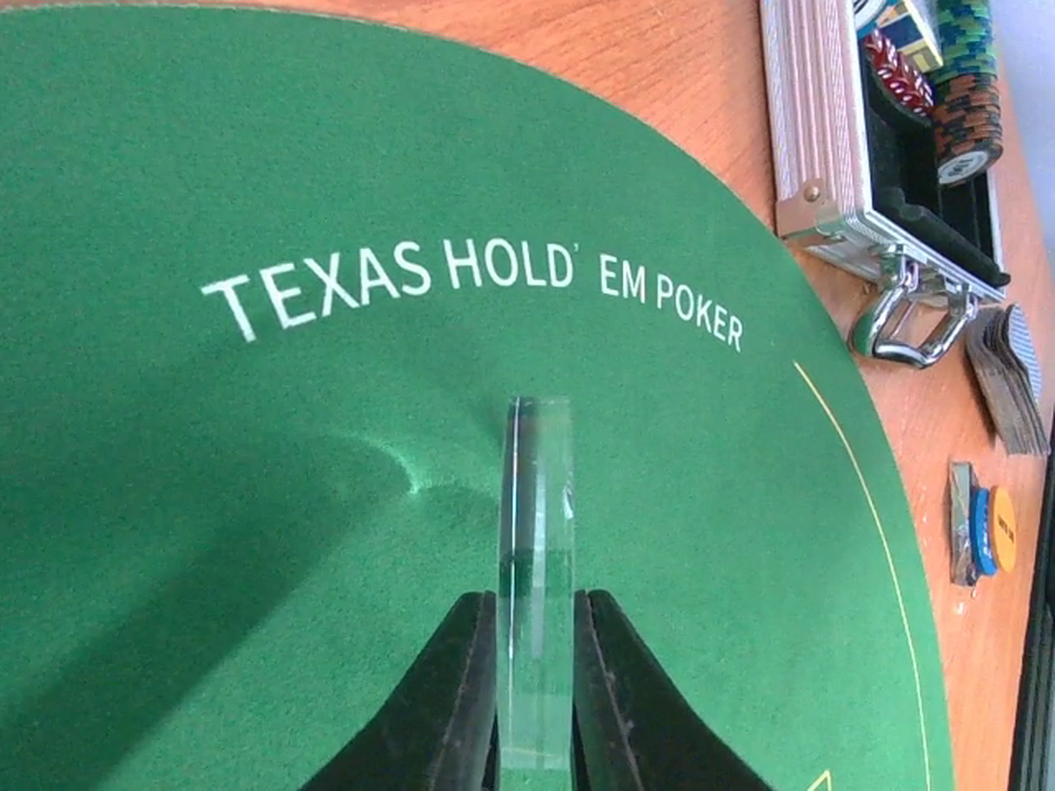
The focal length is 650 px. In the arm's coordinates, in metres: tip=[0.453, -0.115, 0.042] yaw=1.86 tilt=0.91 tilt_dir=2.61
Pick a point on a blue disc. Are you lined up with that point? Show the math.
Blue disc: pixel (979, 501)
Where the gripper would land if lowered vertically: (531, 633)
Offset right in the image ≈ 0.363 m
Offset up in the image ≈ 0.011 m
Image right, in the arm's axes = (cos(yaw), sin(yaw)) = (cos(1.86), sin(1.86)) = (-0.285, 0.958)
Image up, in the arm's axes = (-sin(yaw), cos(yaw)) = (-0.958, -0.285)
Move = offset right × image right + offset up × image up = 0.363 × (-0.285, 0.958) + 0.011 × (-0.958, -0.285) = (-0.114, 0.345) m
Target = tip + move = (0.453, -0.115) + (-0.114, 0.345) = (0.339, 0.230) m
Distance to move = √((-0.114)² + 0.345²) = 0.363 m
Lined up (within 0.02 m)? 0.363 ≥ 0.02, so no
